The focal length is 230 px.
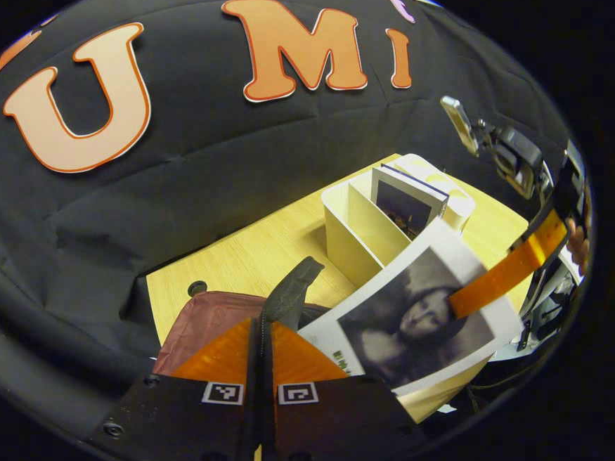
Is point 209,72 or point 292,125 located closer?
point 209,72

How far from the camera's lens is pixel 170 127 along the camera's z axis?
311 mm

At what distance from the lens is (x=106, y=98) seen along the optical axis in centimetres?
18.9

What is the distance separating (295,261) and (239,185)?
259 mm

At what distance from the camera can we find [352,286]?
1.664ft

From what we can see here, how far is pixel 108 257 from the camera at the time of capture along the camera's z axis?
398 millimetres

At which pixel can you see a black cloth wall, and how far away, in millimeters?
[226, 176], 477 millimeters

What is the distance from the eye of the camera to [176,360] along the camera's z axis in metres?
0.275

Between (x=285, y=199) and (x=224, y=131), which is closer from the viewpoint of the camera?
(x=224, y=131)

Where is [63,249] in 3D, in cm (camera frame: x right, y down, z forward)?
(-56.3, 5.4, 29.0)

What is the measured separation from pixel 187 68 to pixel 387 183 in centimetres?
44.2

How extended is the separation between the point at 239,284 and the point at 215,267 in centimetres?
9.9

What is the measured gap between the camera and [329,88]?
45.3cm

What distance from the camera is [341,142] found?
632 millimetres

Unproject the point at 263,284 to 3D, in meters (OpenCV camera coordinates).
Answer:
(-0.102, 0.152, 0.526)

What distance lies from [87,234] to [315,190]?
67.7 cm

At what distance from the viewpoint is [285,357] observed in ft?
0.306
